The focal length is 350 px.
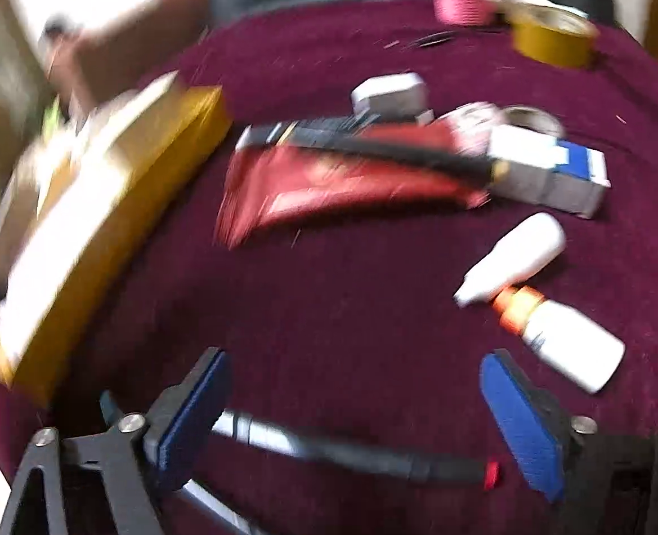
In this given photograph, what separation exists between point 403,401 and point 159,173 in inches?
9.82

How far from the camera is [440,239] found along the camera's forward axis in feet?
0.65

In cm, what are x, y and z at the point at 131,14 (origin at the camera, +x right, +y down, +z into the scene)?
(-90.8, -109.2, 103.3)

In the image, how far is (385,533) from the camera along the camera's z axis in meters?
0.12

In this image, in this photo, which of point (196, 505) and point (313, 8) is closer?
point (196, 505)

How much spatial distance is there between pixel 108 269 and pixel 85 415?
0.355ft

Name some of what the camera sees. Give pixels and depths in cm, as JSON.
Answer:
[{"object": "black pen", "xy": [406, 155], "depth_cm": 19.8}, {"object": "red packet", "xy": [339, 188], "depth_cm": 20.8}, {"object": "white charger", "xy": [390, 92], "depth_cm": 24.1}, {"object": "blue-white box", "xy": [552, 177], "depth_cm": 17.2}]

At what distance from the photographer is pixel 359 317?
0.18 meters

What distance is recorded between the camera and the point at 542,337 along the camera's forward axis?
0.14 metres

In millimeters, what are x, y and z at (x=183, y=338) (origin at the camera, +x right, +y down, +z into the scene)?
(-91, 44, 198)

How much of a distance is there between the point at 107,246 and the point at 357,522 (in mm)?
237

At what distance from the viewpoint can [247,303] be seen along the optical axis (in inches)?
7.98

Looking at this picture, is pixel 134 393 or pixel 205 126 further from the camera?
pixel 205 126

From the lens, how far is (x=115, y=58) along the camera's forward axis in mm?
1067

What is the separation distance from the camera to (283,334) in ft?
0.61

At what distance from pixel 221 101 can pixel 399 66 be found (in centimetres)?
20.0

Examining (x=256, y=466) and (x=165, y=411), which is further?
(x=256, y=466)

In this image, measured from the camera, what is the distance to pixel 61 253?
27.9 centimetres
